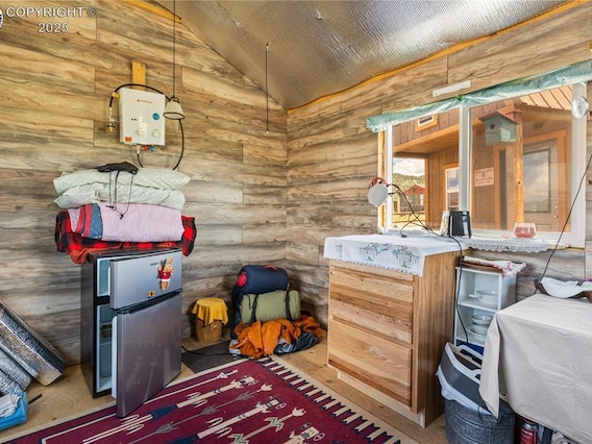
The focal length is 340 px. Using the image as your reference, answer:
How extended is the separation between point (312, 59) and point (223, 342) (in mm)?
2557

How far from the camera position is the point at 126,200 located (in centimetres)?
230

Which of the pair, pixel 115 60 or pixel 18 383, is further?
pixel 115 60

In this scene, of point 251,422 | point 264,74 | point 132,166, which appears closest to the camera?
point 251,422

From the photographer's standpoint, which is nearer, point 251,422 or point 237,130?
point 251,422

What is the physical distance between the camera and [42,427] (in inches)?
72.8

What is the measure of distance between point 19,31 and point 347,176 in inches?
104

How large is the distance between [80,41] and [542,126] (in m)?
3.26

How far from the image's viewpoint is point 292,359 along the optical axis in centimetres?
268

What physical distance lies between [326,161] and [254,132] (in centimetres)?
83

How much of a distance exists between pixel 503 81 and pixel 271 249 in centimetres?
248

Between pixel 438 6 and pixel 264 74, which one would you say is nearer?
pixel 438 6

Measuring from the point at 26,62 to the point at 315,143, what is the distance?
2327 millimetres

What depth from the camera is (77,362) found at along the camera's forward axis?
102 inches

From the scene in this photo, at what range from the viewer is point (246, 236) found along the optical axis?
3432 mm

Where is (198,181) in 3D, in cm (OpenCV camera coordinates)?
(-90, -37, 312)

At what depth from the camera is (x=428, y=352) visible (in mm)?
1893

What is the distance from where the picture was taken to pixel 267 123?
3.57 meters

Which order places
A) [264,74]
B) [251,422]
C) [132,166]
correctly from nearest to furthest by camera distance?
[251,422]
[132,166]
[264,74]

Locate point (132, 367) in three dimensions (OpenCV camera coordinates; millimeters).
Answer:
(-944, 842, 1963)

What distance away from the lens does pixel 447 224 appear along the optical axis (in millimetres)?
2253

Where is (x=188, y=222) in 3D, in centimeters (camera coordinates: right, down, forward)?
(-86, 0, 270)

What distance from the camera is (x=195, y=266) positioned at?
3127 millimetres
